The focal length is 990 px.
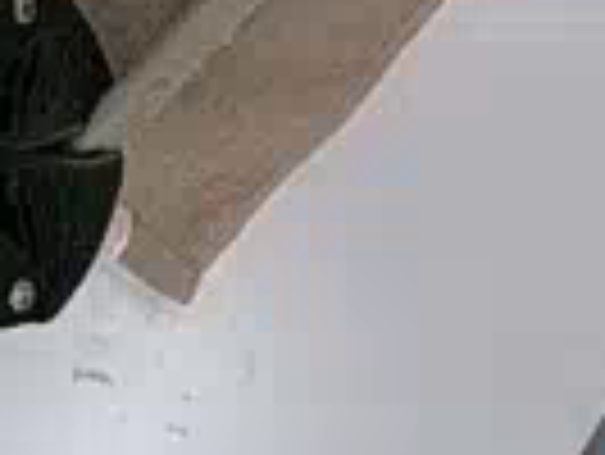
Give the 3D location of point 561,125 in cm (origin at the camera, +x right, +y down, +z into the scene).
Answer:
(13.3, -5.2, 49.1)

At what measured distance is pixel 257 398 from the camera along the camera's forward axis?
434 millimetres

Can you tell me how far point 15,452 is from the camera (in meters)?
0.377

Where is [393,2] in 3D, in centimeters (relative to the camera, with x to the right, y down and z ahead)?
(3.7, -9.1, 39.2)

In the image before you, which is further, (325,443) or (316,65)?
(325,443)

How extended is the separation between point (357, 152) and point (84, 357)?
5.35 inches

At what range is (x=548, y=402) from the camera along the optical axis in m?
0.555

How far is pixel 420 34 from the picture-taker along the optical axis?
422mm

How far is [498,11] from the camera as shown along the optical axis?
44.2 cm

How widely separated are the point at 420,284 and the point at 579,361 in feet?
0.479

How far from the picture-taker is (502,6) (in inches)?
17.43

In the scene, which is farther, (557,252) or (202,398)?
(557,252)

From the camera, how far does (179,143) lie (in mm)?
366

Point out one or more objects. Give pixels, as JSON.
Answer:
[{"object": "towel", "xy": [270, 34]}]

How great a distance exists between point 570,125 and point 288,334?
0.601 feet

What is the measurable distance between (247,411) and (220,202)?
102 mm

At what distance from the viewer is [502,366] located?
1.713ft
